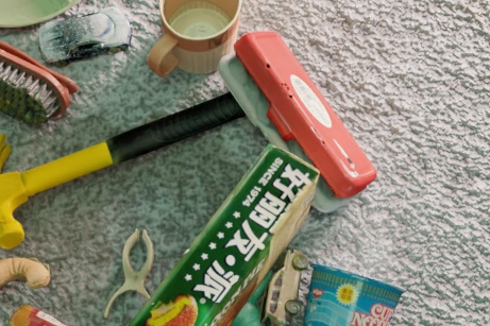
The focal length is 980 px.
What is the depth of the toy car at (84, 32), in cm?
107.0
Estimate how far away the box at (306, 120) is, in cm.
102.3
